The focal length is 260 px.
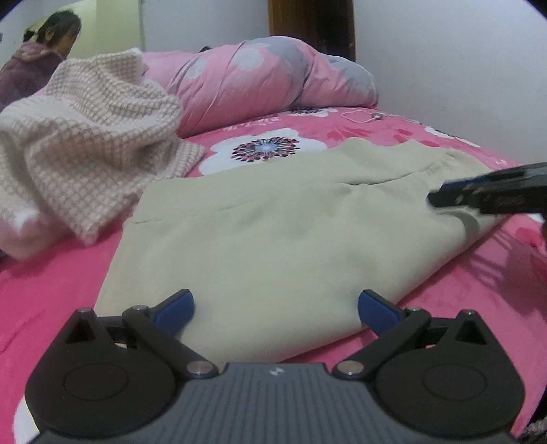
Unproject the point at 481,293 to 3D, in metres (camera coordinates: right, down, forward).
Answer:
(0.168, 0.049, 0.153)

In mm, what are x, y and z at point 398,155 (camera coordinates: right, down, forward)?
(181, -115, 332)

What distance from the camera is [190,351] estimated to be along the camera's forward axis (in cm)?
6.8

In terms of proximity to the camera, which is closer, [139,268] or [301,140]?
[139,268]

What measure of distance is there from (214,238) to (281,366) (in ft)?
0.49

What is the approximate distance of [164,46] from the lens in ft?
5.62

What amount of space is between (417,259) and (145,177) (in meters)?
0.35

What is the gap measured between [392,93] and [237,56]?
139.5 cm

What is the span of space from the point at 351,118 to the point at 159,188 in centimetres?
60.9

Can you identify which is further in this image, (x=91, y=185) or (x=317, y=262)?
(x=91, y=185)

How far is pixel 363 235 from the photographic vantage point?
187mm

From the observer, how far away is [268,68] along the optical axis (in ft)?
1.95

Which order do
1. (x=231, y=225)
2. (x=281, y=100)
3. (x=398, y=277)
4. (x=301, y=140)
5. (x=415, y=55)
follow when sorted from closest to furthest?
(x=398, y=277), (x=231, y=225), (x=301, y=140), (x=281, y=100), (x=415, y=55)

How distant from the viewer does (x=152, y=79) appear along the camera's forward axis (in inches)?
17.49

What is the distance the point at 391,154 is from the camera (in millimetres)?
334

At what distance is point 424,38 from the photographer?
101.2 cm

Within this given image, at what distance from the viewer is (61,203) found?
0.22 metres

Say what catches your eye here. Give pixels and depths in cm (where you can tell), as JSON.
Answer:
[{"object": "pale beige folded garment", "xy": [274, 232], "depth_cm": 19.8}, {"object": "thin white cable", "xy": [369, 118]}, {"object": "pink flowered bedspread", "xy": [51, 283]}, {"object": "person", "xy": [44, 51]}]
